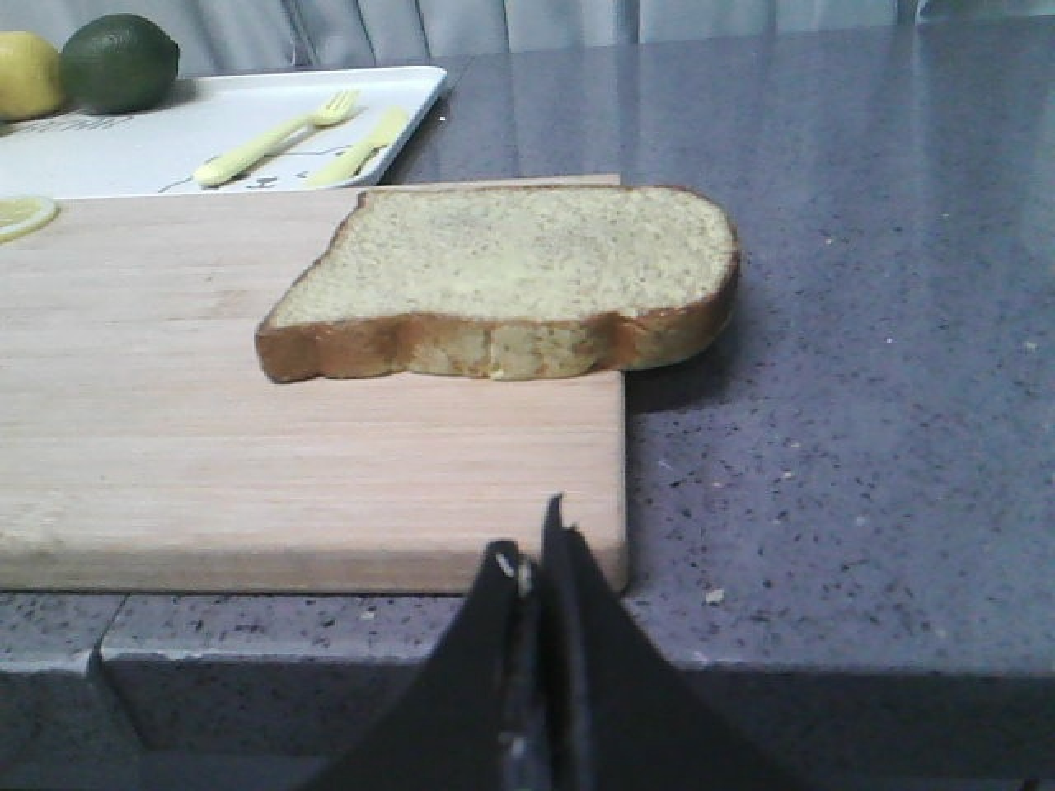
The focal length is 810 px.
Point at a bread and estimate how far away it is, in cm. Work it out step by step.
Pixel: (513, 272)
Opposite edges: (293, 285), (736, 279)
Span in pixels = sqrt((736 - 293)**2 + (285 - 279)**2) = 443 px
True span ~ 13.9 cm
Distance = focal length * true span / span in pixels = 810 * 13.9 / 443 = 25.4 cm
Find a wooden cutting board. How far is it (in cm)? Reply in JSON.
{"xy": [249, 429], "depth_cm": 22.7}
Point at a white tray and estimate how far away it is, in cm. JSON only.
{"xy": [150, 134], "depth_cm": 55.6}
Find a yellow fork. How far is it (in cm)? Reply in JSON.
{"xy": [272, 139], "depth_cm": 49.0}
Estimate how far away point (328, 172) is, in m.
0.437
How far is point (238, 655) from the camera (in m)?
0.181
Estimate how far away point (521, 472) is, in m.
0.202
